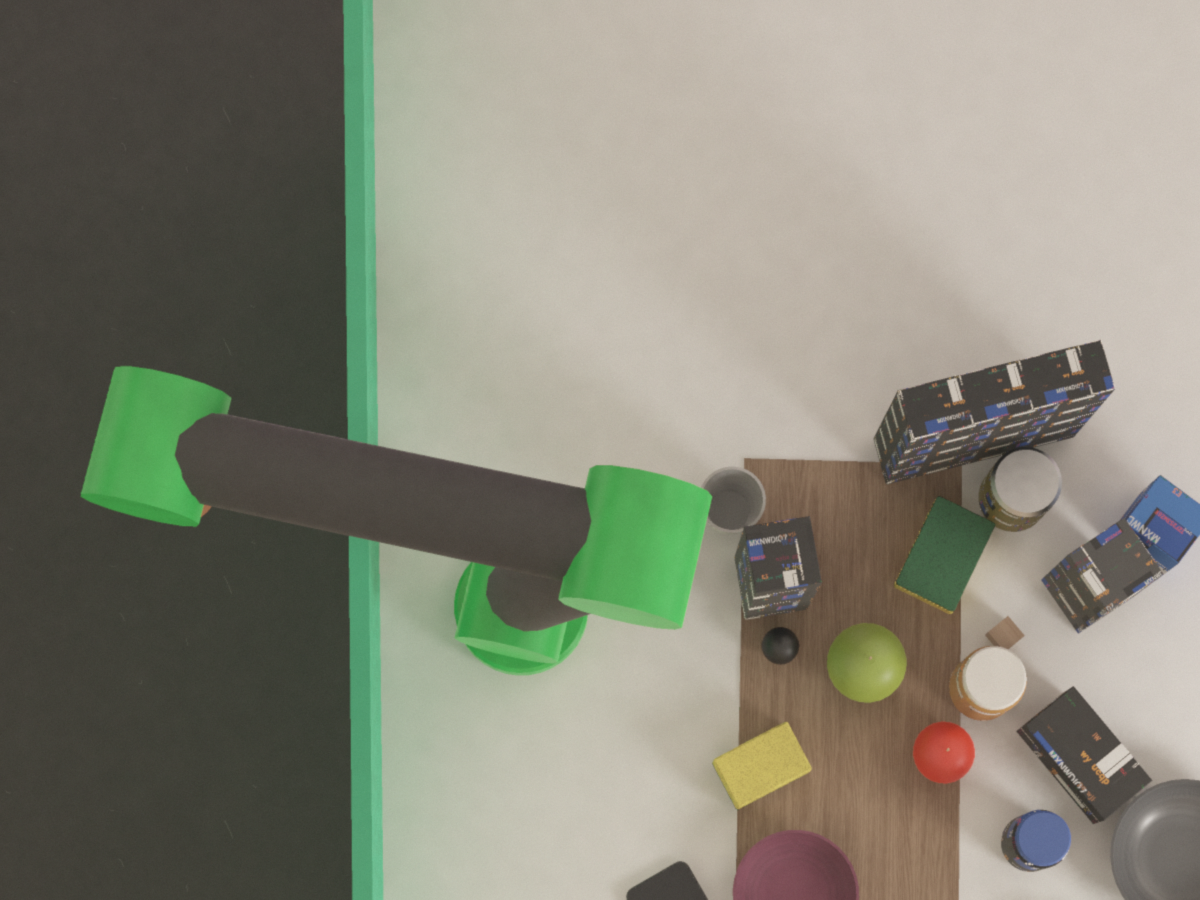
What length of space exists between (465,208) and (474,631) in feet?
1.674

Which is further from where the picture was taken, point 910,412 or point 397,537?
point 910,412

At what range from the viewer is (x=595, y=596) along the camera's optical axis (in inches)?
99.82

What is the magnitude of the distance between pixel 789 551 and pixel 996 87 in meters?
0.639

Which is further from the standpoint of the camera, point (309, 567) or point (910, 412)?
point (309, 567)

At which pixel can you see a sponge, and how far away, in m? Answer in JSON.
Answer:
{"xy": [944, 555], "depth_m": 3.189}

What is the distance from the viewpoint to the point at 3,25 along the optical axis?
430.6 centimetres

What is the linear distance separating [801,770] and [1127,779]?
33.5 cm

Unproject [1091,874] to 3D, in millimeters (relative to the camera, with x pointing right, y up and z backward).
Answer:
(515, -445, -3159)

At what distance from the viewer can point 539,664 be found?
10.374ft

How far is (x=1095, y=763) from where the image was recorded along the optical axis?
3107 mm

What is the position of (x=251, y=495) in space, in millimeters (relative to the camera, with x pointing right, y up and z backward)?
(-305, -40, -2634)

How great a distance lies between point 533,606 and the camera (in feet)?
9.416

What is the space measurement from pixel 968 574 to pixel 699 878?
42.8cm

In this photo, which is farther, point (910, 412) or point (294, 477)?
point (910, 412)

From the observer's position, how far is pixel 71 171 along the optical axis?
14.002 ft

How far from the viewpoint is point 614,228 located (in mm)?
3283

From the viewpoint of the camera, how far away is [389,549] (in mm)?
3219
